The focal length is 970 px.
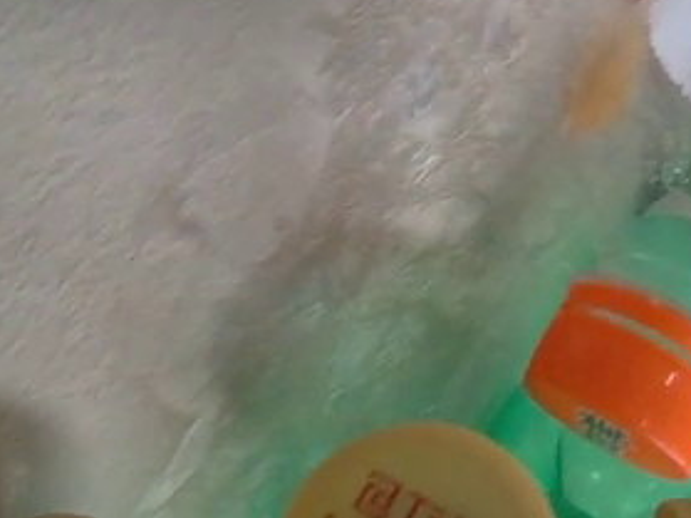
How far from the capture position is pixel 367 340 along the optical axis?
14.3 cm

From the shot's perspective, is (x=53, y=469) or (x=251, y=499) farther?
(x=251, y=499)

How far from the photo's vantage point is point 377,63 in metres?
0.12

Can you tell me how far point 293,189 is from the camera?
0.366 ft

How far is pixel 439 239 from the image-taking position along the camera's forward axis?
0.15 metres

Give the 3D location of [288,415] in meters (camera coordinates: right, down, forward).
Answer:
(-0.008, 0.021, 0.133)

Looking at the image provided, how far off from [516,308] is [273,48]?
0.10m

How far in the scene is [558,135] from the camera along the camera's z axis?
0.559ft

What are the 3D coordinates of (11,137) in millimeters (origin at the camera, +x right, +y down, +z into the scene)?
(-27, -10, 77)

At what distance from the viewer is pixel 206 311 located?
0.11 m

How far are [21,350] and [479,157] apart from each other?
3.22 inches

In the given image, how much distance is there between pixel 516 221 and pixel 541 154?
1.3cm

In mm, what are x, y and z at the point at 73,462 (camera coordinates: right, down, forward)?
(-28, 21, 100)

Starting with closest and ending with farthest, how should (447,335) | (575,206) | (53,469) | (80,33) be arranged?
(80,33) → (53,469) → (447,335) → (575,206)

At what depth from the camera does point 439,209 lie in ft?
0.47

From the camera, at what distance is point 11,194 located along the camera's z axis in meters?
0.08

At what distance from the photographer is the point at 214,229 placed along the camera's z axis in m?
0.10

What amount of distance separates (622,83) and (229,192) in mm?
112

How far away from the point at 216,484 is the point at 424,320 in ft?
0.15

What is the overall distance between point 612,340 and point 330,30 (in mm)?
66

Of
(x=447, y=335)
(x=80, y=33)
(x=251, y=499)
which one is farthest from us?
(x=447, y=335)

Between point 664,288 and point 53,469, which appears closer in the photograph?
point 53,469

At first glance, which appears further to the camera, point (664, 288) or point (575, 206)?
point (575, 206)
